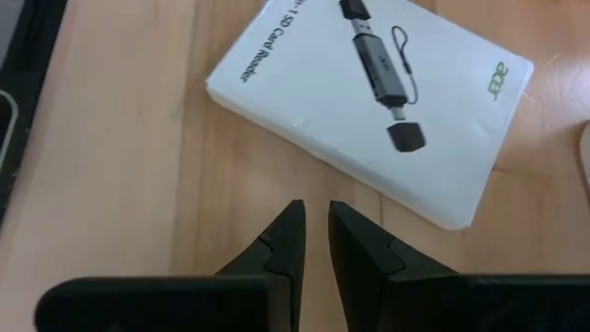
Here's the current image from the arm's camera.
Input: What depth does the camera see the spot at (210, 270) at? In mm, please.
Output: 114
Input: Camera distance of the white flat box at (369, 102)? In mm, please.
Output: 118
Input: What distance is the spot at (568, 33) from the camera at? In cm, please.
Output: 15.0
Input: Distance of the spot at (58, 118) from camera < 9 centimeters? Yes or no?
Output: No.
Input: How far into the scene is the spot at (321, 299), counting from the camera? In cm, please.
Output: 10.9
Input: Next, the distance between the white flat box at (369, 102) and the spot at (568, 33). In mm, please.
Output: 121
